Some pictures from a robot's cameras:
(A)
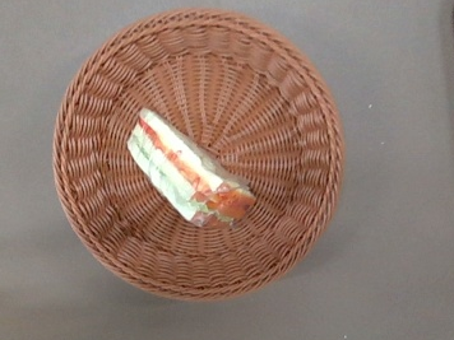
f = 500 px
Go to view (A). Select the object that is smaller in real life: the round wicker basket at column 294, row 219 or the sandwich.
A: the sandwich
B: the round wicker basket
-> A
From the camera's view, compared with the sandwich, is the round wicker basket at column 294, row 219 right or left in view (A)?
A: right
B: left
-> A
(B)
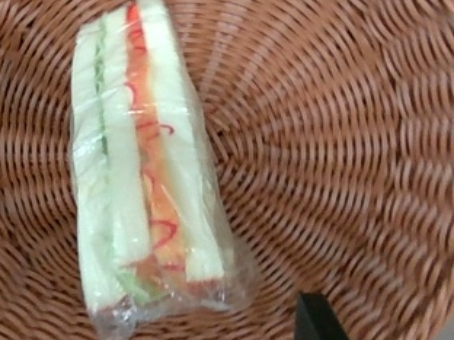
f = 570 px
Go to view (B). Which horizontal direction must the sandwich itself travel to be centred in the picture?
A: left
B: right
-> B
